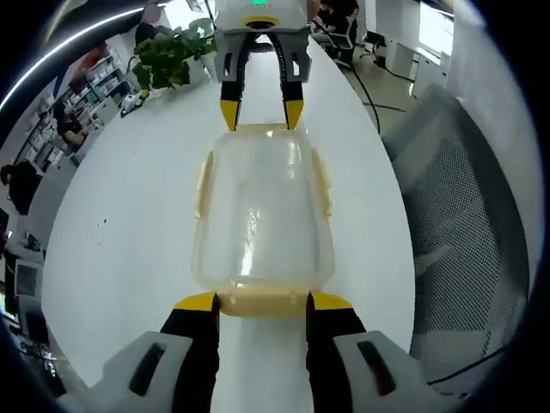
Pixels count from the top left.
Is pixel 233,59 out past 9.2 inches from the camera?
No.
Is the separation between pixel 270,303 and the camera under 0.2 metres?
Yes.
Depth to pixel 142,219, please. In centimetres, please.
28.5 centimetres.
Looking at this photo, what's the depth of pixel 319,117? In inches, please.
13.2 inches.
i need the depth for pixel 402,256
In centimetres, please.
19.2 centimetres.
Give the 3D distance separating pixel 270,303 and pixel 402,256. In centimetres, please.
19.5 centimetres.
